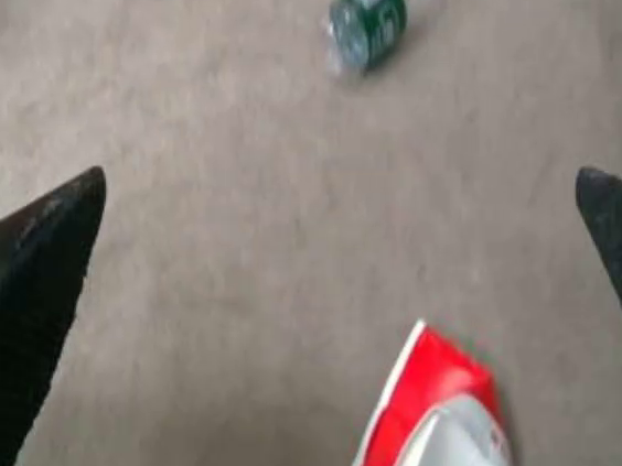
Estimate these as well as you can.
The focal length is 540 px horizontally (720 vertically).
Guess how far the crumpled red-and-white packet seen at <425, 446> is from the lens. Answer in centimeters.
Approximately 34.0 centimeters.
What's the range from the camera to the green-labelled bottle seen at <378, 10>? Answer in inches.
That's 20.4 inches.
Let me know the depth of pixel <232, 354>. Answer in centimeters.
44.7 centimeters, roughly.
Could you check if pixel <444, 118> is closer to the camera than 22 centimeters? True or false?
false
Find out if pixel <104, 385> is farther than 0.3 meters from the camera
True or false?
true
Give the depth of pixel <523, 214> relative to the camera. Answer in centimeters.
Close to 43.6 centimeters.
